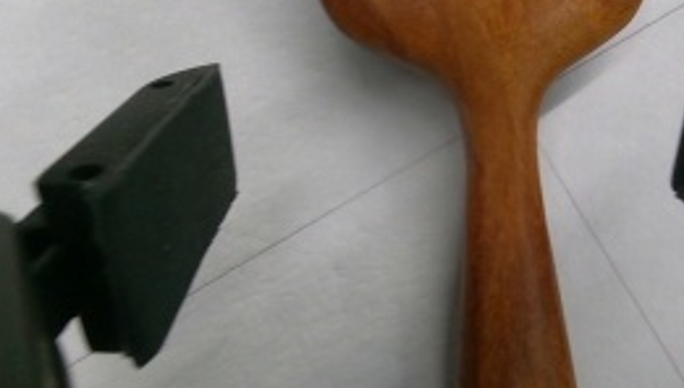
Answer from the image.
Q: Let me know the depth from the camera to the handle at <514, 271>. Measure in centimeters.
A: 11.5
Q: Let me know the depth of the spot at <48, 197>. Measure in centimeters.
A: 7.1
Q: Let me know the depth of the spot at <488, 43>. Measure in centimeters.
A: 12.3
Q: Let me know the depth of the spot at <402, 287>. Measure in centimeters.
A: 15.1
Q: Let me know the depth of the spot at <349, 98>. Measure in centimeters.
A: 15.5
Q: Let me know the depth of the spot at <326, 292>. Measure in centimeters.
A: 15.0
